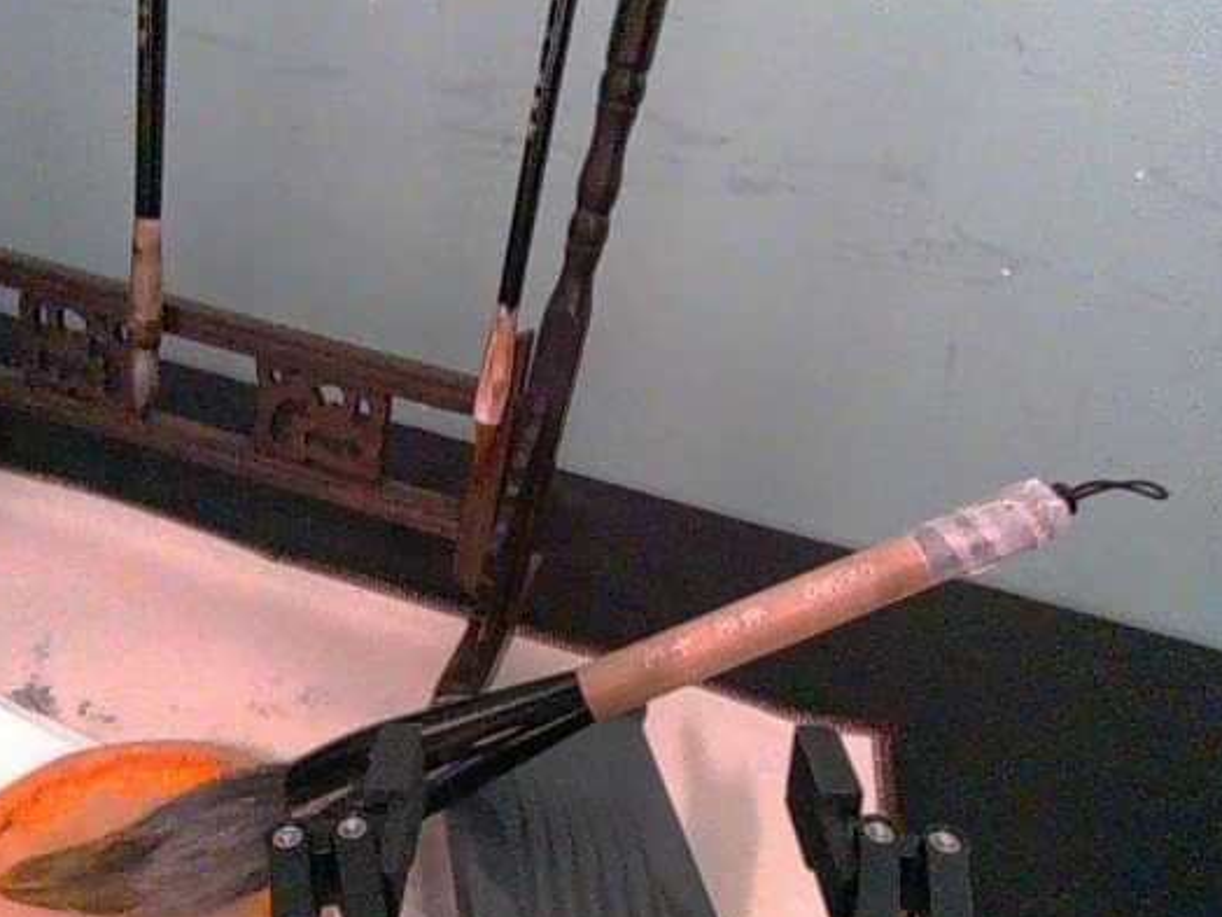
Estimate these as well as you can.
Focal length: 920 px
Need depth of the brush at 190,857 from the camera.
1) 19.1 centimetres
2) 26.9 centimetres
1
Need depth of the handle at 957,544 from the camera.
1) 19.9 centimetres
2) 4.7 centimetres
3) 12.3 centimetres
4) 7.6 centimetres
1
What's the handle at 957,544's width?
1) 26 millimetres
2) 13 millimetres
2
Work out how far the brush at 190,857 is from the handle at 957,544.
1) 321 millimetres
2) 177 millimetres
2
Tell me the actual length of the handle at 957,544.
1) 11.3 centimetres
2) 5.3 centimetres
1
